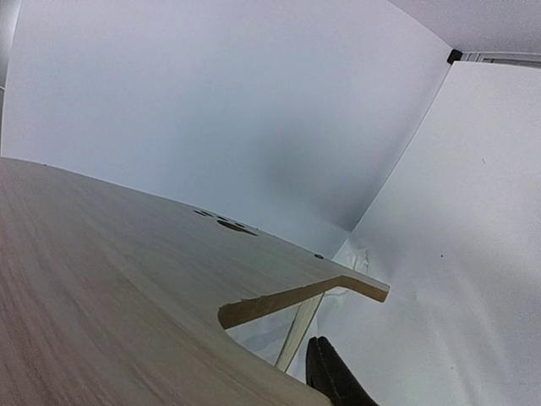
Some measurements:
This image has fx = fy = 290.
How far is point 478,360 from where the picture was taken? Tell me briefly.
Around 180mm.
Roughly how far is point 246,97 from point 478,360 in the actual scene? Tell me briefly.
Best guess: 502mm.
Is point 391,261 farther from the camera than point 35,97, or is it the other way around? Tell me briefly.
Point 35,97 sits farther back.
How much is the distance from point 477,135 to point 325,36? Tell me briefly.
Approximately 295mm.
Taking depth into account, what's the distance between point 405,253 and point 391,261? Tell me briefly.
It's about 29mm.
